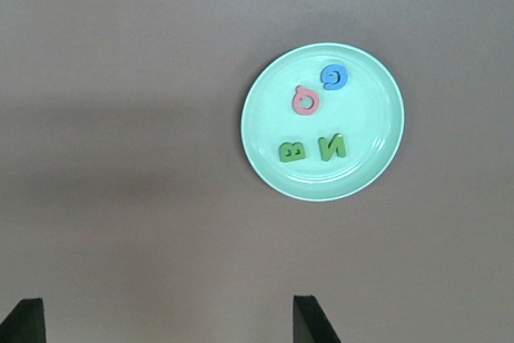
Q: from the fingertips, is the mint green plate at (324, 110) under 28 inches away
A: yes
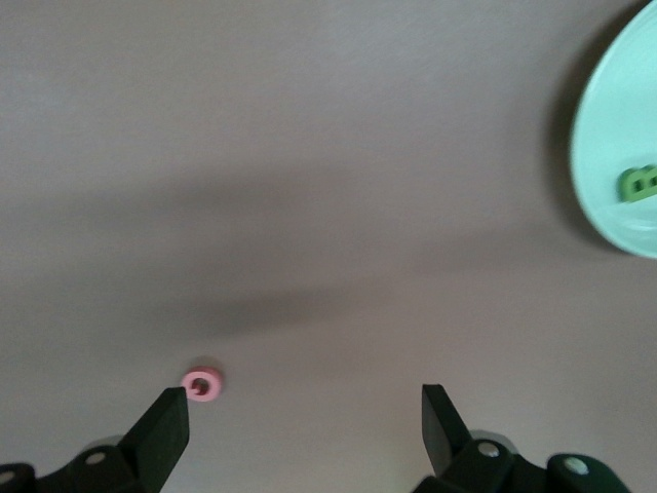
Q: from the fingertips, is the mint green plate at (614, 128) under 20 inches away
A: yes
